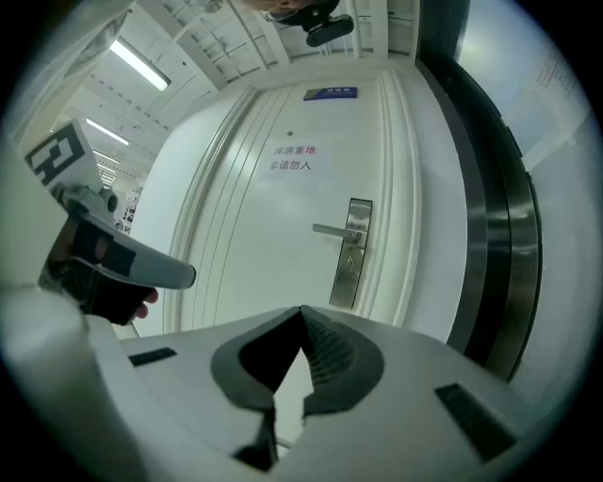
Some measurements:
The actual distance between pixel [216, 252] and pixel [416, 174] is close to 793 millimetres.
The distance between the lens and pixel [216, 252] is 569 millimetres.
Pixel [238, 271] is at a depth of 517 millimetres.
